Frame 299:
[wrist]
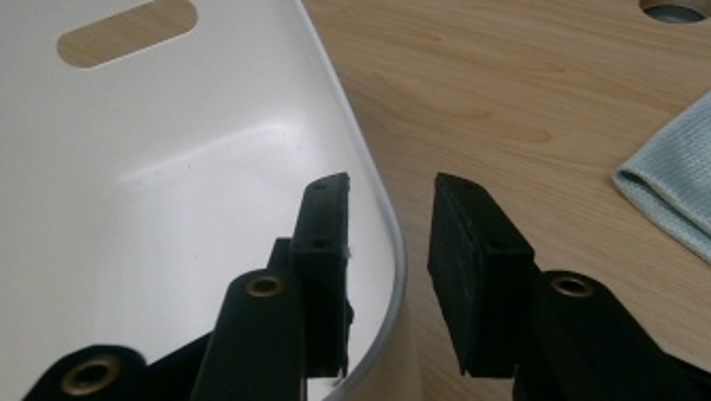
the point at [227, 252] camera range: 27 centimetres
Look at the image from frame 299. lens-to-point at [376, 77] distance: 36 centimetres
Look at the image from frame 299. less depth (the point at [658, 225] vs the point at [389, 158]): the point at [658, 225]
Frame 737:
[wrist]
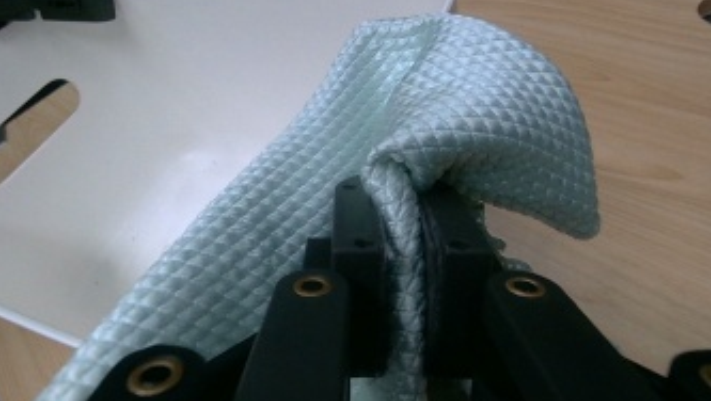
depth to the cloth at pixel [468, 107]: 9 centimetres
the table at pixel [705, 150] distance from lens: 26 centimetres
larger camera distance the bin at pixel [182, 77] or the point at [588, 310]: the bin at pixel [182, 77]
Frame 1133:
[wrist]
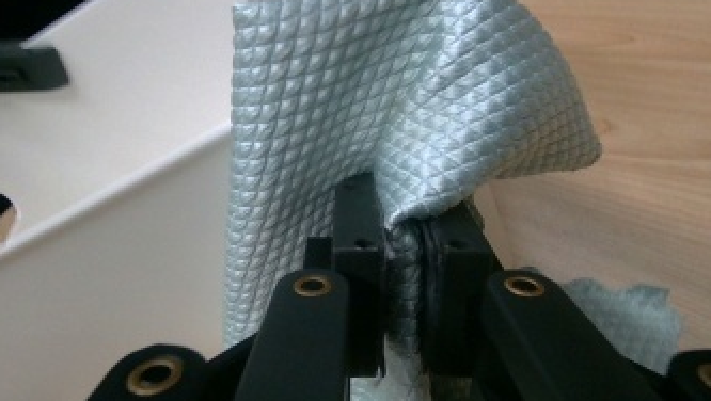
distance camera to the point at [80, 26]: 25 centimetres
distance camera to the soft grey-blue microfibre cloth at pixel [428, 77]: 9 centimetres
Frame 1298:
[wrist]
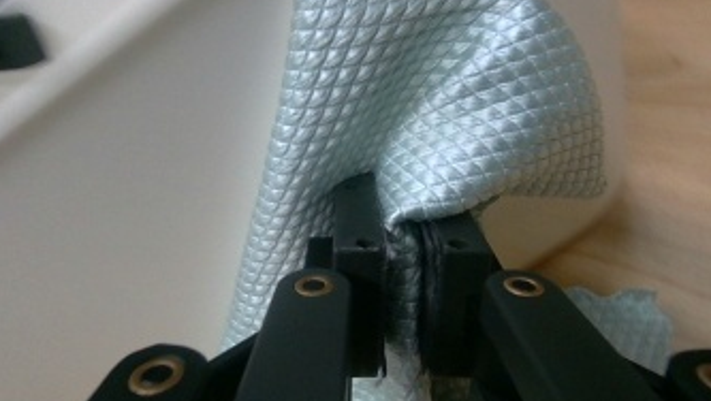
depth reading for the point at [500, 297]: 7 centimetres
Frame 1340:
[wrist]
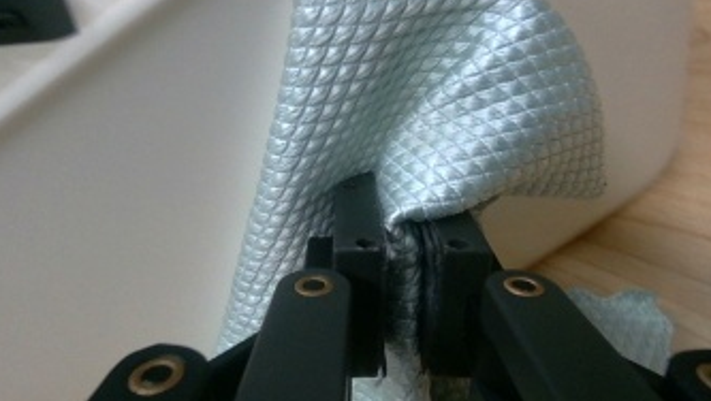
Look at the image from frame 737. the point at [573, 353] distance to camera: 6 centimetres
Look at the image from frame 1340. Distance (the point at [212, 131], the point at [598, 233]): 15 centimetres
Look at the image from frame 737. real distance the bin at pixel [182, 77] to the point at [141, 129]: 5 centimetres
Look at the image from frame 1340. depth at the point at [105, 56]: 8 centimetres
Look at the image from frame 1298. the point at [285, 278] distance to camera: 7 centimetres
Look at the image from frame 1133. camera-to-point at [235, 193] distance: 9 centimetres
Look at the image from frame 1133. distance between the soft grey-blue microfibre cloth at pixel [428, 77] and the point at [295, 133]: 3 centimetres
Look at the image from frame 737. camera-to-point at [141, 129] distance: 34 centimetres
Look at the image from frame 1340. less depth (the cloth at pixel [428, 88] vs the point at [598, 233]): the cloth at pixel [428, 88]
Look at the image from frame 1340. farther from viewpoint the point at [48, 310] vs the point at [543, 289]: the point at [48, 310]
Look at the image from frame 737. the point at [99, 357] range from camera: 7 centimetres
